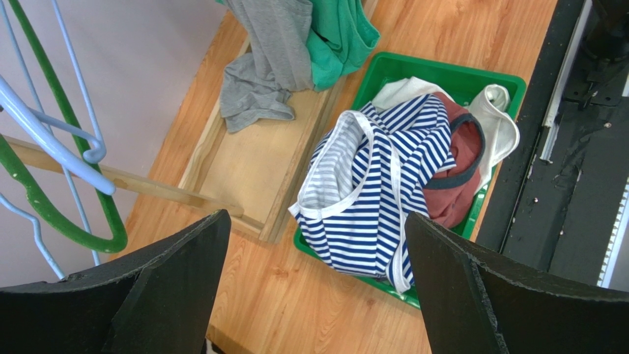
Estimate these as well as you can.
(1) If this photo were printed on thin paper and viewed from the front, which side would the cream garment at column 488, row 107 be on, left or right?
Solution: right
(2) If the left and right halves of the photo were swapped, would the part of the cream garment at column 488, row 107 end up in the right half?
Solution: no
